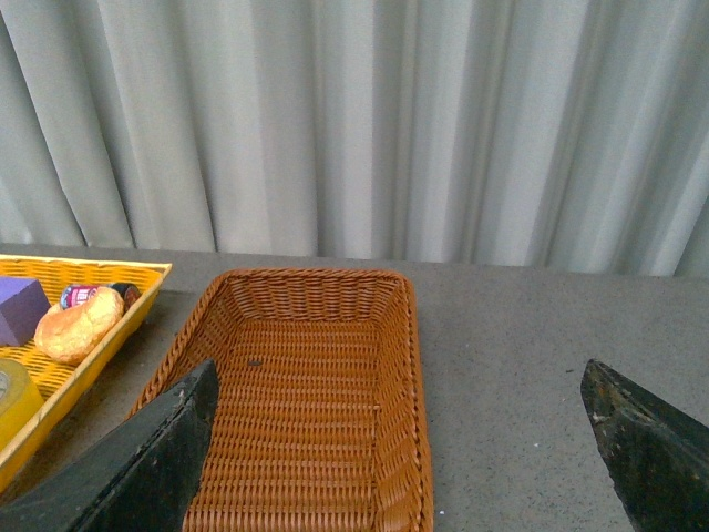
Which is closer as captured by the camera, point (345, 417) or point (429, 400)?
point (345, 417)

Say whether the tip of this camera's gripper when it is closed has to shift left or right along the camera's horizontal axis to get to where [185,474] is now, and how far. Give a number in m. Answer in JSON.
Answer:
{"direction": "left", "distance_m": 0.040}

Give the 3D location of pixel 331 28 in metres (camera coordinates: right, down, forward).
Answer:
(-0.030, -0.314, 0.566)

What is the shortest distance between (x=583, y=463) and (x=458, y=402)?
121mm

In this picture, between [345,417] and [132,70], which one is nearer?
[345,417]

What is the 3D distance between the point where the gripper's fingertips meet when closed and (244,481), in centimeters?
31.6

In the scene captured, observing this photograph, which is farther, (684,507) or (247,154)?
(247,154)

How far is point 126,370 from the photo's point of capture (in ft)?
1.633

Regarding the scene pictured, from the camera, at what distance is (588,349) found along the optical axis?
0.525 m

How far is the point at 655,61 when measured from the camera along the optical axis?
1.761ft

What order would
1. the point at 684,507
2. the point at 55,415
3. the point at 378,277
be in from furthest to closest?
the point at 378,277 > the point at 55,415 > the point at 684,507

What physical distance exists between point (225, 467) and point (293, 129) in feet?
1.466

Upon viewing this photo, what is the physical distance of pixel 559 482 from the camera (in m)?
0.375

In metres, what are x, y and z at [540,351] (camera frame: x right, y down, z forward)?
(0.219, 0.096, 0.521)

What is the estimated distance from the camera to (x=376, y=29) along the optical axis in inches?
21.50

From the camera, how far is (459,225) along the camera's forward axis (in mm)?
699

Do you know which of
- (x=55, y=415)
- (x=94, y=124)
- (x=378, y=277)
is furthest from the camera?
(x=94, y=124)

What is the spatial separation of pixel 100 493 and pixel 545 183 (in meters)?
0.665

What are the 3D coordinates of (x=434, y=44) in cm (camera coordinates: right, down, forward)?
(10.4, -29.5, 57.1)

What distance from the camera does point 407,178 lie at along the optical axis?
683 mm

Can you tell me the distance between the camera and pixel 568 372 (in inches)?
19.27

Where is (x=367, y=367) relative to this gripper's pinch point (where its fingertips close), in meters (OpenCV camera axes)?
(0.005, 0.082, 0.379)

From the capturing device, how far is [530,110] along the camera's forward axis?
1.947 feet

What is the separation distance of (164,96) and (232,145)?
0.108 metres

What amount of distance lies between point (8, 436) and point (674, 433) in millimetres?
456

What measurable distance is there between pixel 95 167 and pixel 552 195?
2.279 feet

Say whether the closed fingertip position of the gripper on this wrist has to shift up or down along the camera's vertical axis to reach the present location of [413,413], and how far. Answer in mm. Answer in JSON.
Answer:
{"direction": "down", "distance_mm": 94}
